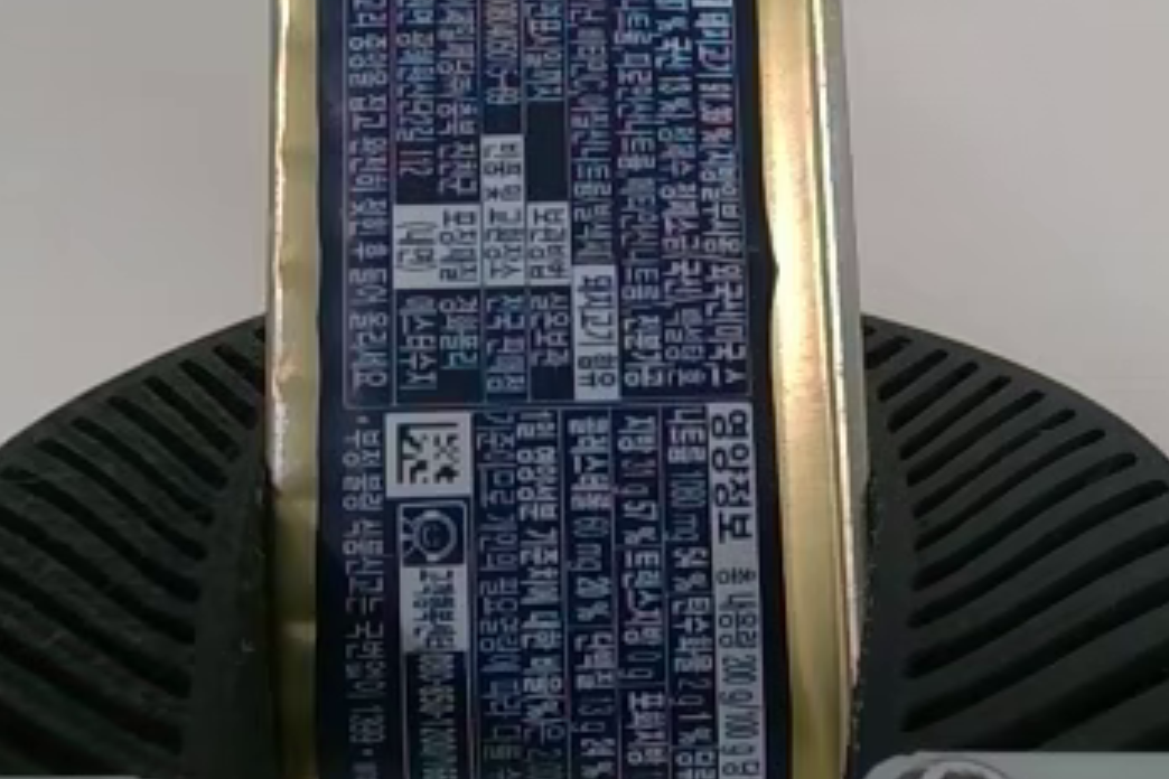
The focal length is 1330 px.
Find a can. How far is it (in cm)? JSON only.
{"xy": [569, 394], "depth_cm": 10.1}
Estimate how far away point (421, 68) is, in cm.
10.4
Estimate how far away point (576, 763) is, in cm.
9.8
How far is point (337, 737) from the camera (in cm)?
9.7
